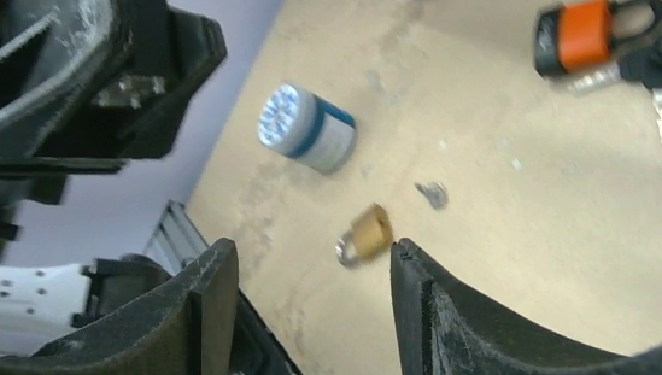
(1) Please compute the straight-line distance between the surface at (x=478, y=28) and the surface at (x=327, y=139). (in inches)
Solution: Roughly 6.2 inches in a straight line.
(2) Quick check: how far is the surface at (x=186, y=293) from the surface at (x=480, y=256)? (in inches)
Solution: Close to 11.1 inches.
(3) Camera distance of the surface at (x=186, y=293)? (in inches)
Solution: About 3.9 inches from the camera.
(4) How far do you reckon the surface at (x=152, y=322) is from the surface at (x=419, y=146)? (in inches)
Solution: Somewhere around 14.3 inches.
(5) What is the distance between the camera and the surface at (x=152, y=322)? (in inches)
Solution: The depth is 3.4 inches.
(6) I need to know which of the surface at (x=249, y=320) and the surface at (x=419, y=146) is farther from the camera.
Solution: That would be the surface at (x=249, y=320).
